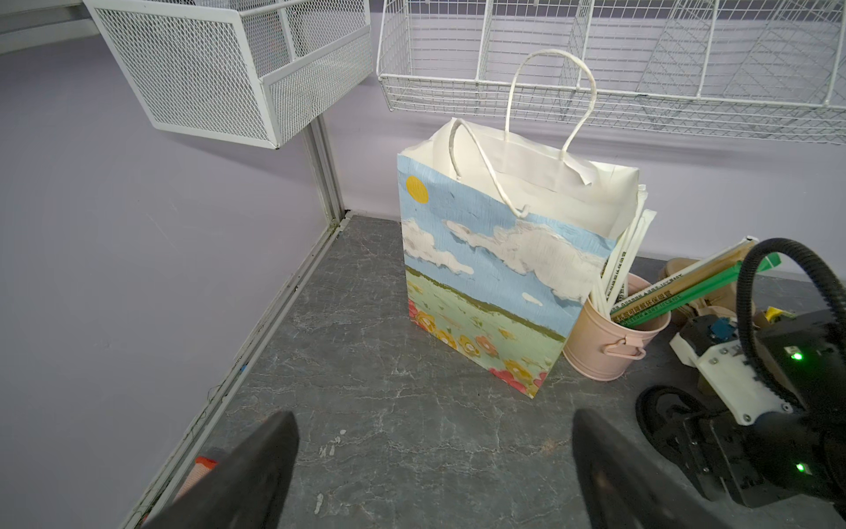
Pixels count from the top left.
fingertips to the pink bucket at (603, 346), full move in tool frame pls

Go 22.3cm right, 16.8cm down and 22.4cm forward.

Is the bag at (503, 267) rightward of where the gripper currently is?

Yes.

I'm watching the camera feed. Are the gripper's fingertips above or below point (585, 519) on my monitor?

In the image, the gripper's fingertips are above point (585, 519).

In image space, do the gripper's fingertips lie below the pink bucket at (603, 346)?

Yes.

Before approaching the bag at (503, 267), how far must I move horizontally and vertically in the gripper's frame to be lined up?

It's 7.7cm right and 4.9cm down.

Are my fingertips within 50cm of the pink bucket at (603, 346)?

Yes.

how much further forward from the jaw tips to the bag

19.6cm from the fingertips.

